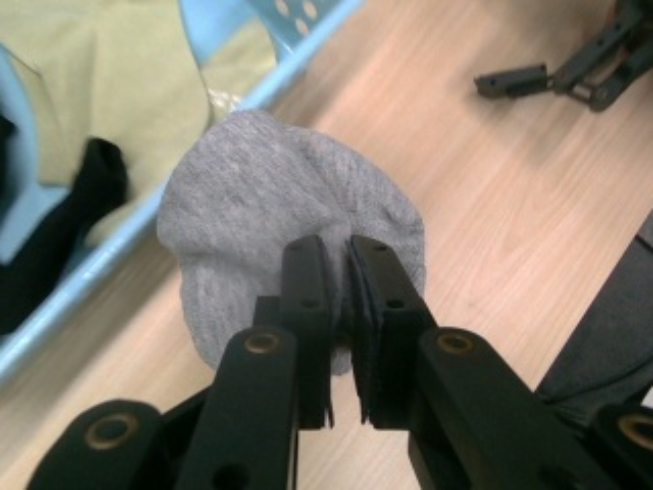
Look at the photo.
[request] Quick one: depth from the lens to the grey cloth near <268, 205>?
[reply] 105 millimetres.
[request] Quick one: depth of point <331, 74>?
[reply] 268 millimetres.
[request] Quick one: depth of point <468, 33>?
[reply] 298 millimetres.
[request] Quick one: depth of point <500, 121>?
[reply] 301 millimetres.
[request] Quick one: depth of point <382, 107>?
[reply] 277 millimetres.
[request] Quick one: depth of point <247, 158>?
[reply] 106 millimetres.
